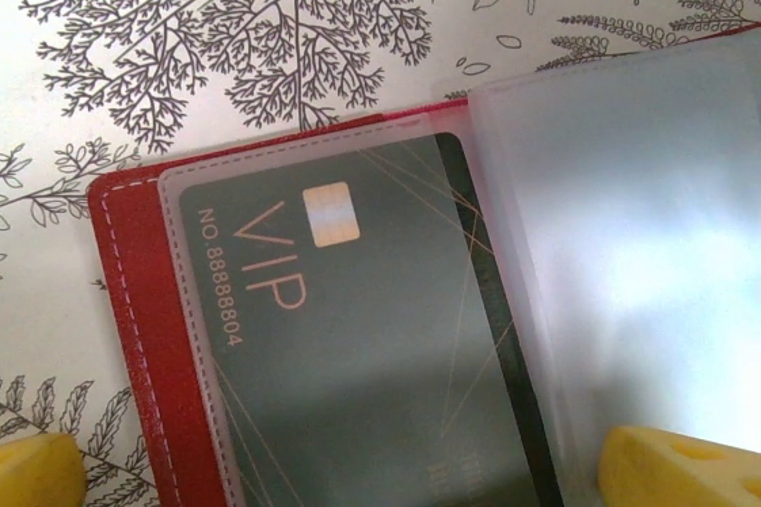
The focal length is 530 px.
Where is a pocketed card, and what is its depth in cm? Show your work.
Pixel: (383, 453)
Edges: (207, 413), (517, 345)
Size in the image = √((517 - 207)² + (413 - 345)²) = 317 px
Actual size ≈ 5.7 cm
Depth = focal length · actual size / size in the image = 530 · 5.7 / 317 = 9.5 cm
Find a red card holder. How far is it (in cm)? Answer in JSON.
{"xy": [126, 206], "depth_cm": 9.7}
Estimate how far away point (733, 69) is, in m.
0.108
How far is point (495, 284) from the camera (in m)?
0.098
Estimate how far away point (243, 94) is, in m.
0.110
